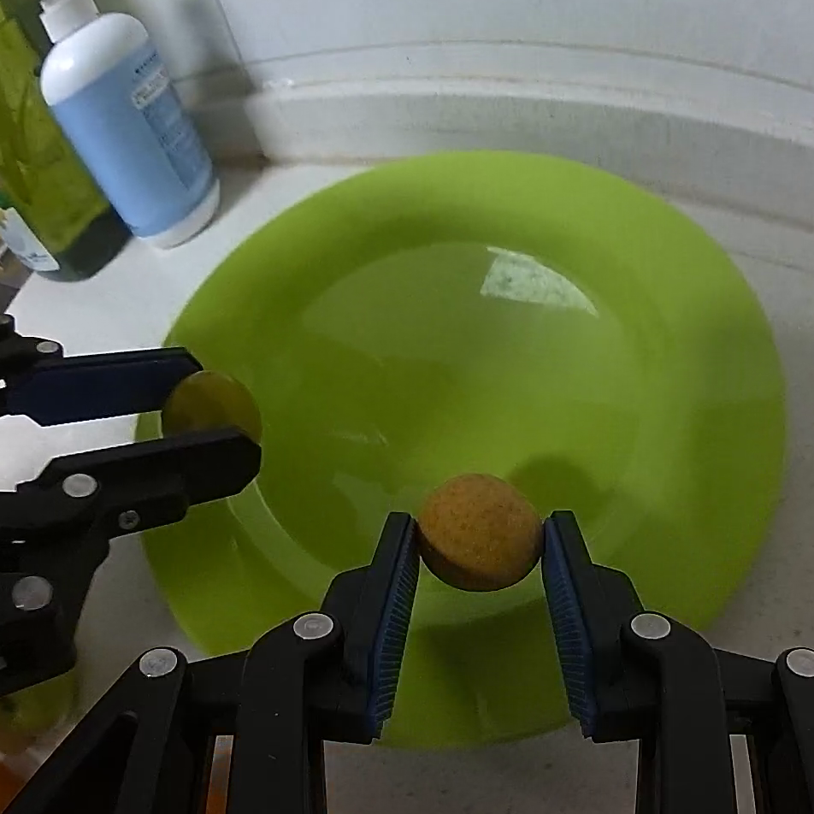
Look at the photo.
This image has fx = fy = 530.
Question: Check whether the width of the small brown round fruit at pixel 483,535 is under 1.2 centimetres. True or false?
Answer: false

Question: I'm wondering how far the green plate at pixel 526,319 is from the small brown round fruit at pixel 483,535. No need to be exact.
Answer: roughly 9 centimetres

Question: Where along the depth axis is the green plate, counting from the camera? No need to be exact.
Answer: roughly 18 centimetres

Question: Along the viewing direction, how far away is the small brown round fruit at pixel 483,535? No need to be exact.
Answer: roughly 11 centimetres

